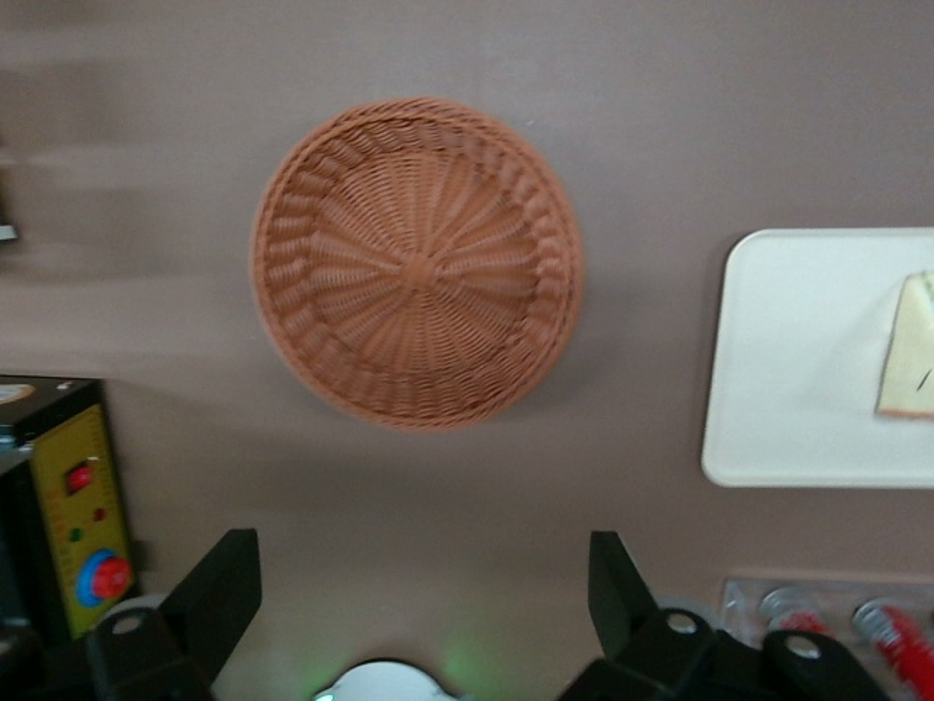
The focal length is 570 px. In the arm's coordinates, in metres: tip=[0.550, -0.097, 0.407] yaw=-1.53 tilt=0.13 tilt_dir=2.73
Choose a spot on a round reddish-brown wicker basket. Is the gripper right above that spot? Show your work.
Round reddish-brown wicker basket: pixel (419, 262)
Going straight down, the gripper lands at: (479, 296)
Offset right in the picture ≈ -0.057 m
Offset up in the picture ≈ 0.033 m
Picture right, in the arm's axes = (cos(yaw), sin(yaw)) = (cos(-1.53), sin(-1.53)) = (0.041, -0.999)
Picture up, in the arm's axes = (-sin(yaw), cos(yaw)) = (0.999, 0.041)
Move = offset right × picture right + offset up × picture up = -0.057 × (0.041, -0.999) + 0.033 × (0.999, 0.041) = (0.031, 0.058) m
Target = tip + move = (0.550, -0.097) + (0.031, 0.058) = (0.581, -0.039) m
Distance to move = √(0.031² + 0.058²) = 0.066 m
Lined up (within 0.02 m)? 0.066 ≥ 0.02, so no
